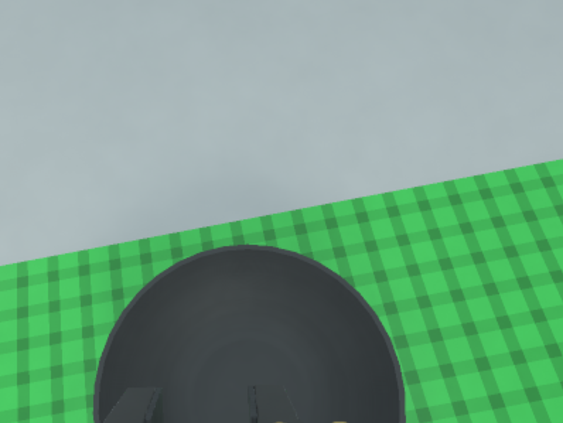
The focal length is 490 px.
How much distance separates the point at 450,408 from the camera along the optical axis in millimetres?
294

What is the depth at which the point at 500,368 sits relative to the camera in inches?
12.00

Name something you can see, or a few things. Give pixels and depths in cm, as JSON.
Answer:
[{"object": "bowl", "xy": [251, 340], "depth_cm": 30.3}]

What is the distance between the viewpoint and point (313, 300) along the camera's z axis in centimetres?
29.6

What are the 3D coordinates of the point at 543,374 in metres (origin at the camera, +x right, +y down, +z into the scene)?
(0.152, 0.096, 0.304)

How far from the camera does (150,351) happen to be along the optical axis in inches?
11.18

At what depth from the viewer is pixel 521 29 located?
1.374 ft

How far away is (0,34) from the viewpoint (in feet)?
1.351

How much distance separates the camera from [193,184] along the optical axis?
354 mm

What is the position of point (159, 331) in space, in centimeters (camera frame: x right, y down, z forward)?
(-7.4, 7.2, 28.8)

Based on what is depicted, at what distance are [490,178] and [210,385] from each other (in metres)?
0.235

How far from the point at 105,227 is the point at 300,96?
17.7 cm

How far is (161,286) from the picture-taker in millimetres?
281
